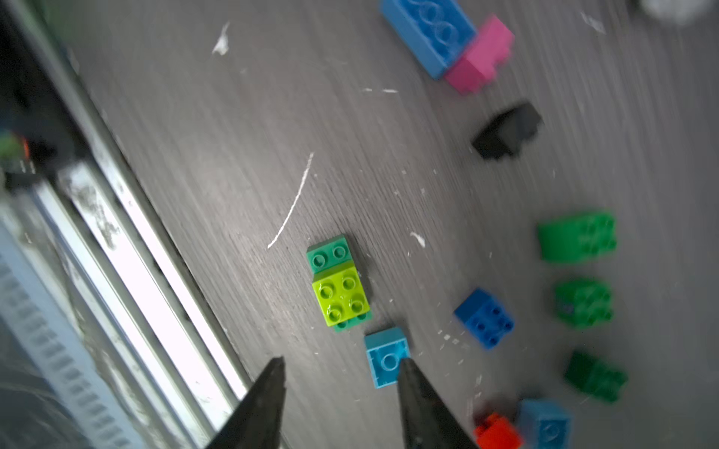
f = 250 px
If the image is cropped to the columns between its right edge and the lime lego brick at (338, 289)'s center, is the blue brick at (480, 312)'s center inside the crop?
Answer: yes
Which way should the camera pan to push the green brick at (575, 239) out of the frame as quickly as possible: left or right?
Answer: left
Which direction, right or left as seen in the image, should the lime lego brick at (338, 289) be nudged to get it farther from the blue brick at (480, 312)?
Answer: left
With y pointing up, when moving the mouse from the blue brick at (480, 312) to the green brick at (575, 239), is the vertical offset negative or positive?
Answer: positive
